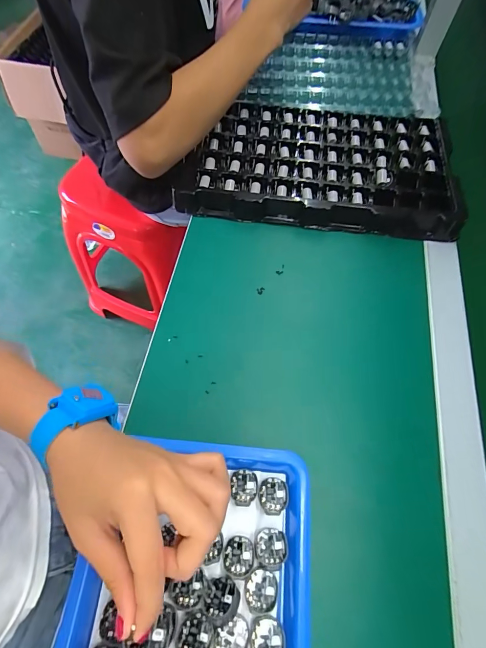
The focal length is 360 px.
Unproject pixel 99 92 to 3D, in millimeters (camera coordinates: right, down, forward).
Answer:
(-146, -236, 363)

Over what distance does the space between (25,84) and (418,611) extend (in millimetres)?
1565

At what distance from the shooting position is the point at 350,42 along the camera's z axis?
2.060ft

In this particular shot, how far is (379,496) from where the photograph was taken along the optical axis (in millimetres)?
346

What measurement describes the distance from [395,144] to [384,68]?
0.207 m

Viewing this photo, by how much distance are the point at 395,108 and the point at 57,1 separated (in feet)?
1.564

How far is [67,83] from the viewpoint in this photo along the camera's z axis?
52.3 centimetres

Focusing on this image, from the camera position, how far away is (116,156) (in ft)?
2.084

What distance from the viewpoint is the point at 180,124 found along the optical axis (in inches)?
15.74

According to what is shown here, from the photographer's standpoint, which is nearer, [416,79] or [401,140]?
[401,140]

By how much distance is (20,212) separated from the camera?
131.8 centimetres

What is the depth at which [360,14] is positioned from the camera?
0.624m

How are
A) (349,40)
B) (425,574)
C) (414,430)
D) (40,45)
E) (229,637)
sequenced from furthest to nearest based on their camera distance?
(40,45), (349,40), (414,430), (425,574), (229,637)

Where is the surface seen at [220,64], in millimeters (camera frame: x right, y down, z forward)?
(-25, -287, 393)

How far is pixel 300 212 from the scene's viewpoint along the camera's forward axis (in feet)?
1.457

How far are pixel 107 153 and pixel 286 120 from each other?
1.124ft

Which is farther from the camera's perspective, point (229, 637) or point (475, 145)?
point (475, 145)

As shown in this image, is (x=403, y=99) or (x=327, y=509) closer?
(x=327, y=509)

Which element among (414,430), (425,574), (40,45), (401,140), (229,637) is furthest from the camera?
(40,45)

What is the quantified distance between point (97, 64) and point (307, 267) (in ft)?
0.993

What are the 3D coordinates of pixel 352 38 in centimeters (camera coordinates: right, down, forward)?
(19.3, -50.5, 62.9)

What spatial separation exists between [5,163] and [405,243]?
157.9 cm

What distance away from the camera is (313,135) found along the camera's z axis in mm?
506
